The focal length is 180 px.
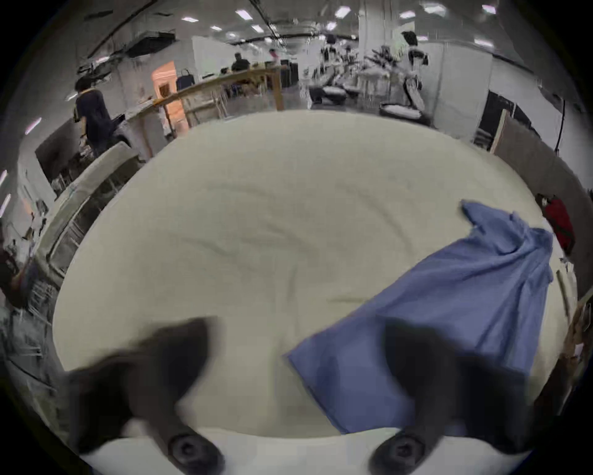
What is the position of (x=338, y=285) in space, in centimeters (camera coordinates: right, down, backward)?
(4.5, 5.1, -18.2)

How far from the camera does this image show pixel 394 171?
32.6 cm

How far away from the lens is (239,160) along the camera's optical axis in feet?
1.274

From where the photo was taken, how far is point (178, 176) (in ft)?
1.267

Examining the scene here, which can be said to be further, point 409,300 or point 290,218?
point 290,218

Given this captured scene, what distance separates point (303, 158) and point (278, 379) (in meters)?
0.391

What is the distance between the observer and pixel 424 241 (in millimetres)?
209

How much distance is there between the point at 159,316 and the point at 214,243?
128mm

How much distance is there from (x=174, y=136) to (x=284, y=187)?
2709 millimetres

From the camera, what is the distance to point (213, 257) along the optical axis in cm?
21.6

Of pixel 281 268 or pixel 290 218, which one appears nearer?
pixel 281 268

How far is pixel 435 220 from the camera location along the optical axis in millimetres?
233

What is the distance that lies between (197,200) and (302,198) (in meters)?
0.204

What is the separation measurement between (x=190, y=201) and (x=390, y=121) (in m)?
0.887

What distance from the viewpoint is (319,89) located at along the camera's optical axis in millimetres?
2474

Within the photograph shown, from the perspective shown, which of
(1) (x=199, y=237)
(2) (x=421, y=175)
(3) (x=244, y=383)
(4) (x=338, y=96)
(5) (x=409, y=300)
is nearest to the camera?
(3) (x=244, y=383)

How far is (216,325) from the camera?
0.160m

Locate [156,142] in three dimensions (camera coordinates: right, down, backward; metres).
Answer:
(-1.816, -1.236, -1.566)

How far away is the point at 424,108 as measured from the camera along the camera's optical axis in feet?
4.911

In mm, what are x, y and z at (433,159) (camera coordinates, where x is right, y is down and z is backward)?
(411, -238, -389)

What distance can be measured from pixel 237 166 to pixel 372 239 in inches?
12.81

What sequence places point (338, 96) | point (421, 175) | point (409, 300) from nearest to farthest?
point (409, 300)
point (421, 175)
point (338, 96)

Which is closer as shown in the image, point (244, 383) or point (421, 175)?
point (244, 383)
